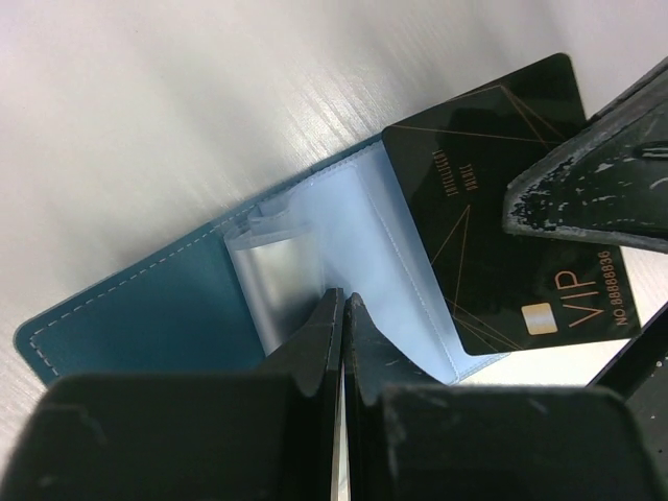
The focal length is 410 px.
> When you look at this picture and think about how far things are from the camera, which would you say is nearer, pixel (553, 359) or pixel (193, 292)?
Weighing pixel (553, 359) against pixel (193, 292) for camera distance, the nearer is pixel (193, 292).
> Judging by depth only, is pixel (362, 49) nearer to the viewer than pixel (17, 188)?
no
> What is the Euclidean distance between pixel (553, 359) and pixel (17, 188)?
Pixel (553, 359) and pixel (17, 188) sit about 8.6 in from each other.
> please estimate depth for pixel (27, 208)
From the look of it, pixel (27, 208) is 4.9 in from the camera.
